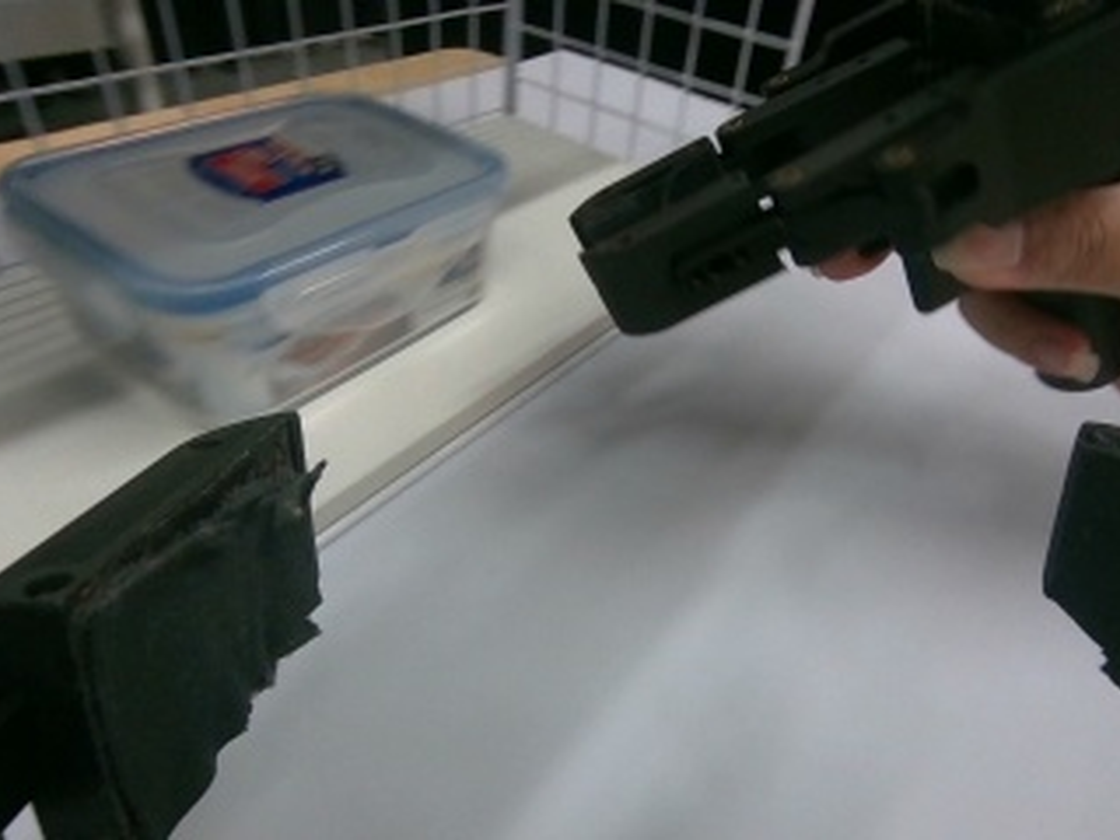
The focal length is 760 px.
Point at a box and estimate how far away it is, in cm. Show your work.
Pixel: (257, 239)
Endpoints: (69, 300), (494, 211)
Span in the image = sqrt((494 - 69)^2 + (300 - 211)^2) = 434 px
True span: about 12.0 cm
Depth = focal length * true span / span in the image = 760 * 12.0 / 434 = 21.0 cm
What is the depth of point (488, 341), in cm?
26.1
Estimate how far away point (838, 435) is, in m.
0.27
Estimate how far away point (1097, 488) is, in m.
0.08
